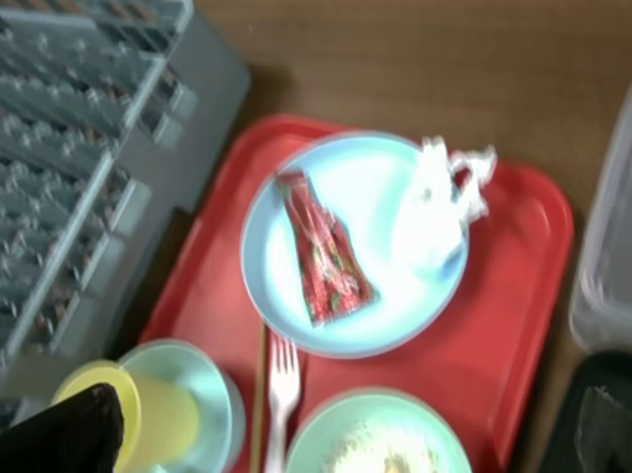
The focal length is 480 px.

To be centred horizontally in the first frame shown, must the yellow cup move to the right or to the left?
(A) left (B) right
B

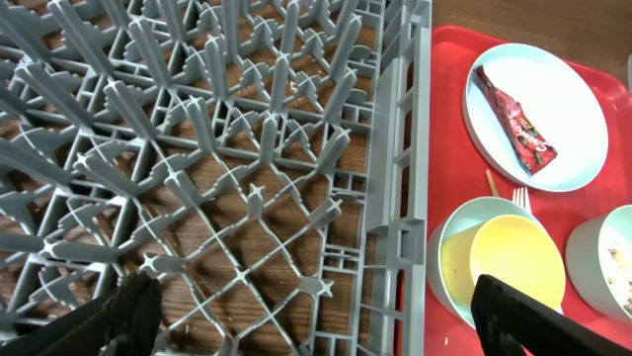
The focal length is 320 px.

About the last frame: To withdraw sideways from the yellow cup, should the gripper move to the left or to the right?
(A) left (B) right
A

